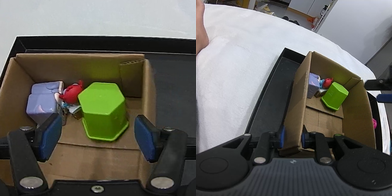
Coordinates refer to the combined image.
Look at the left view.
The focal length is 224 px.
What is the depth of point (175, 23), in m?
0.350
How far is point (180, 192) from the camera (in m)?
0.054
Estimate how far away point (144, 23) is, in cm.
36.0
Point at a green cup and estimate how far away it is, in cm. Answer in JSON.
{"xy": [104, 110], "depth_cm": 22.1}
